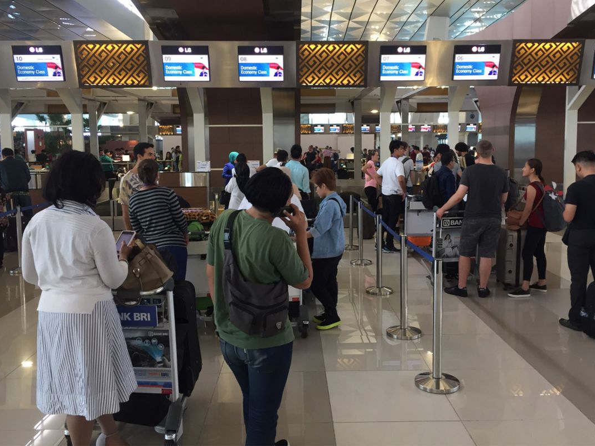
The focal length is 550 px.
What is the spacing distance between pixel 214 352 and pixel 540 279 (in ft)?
13.8

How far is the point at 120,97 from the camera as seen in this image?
22.4 metres

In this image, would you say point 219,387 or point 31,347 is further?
point 31,347

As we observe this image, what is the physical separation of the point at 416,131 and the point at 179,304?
100 ft

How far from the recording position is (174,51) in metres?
10.1

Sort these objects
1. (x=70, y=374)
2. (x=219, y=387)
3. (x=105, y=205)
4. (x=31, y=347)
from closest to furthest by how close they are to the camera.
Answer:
(x=70, y=374), (x=219, y=387), (x=31, y=347), (x=105, y=205)

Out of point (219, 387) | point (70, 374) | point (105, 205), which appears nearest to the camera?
point (70, 374)

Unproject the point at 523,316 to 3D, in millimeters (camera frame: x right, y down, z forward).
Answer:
(2359, 973, 5745)

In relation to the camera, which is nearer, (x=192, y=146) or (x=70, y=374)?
(x=70, y=374)

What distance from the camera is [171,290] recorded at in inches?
120

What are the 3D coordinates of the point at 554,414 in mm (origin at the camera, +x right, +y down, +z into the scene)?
(1672, 1249, 3591)

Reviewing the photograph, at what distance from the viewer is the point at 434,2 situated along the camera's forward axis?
13.7m

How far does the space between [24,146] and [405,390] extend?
28176 mm

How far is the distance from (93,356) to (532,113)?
1403cm

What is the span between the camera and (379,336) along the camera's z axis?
5207mm

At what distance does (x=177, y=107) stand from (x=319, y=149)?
6.98m

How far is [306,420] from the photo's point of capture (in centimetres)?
357

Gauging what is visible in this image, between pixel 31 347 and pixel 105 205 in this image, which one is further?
pixel 105 205

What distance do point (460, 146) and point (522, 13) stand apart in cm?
839

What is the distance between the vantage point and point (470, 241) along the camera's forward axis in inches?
247

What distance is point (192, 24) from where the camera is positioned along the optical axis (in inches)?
487

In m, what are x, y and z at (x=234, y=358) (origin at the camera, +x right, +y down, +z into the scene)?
(-0.29, 0.63, 2.57)

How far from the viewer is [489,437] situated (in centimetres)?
331
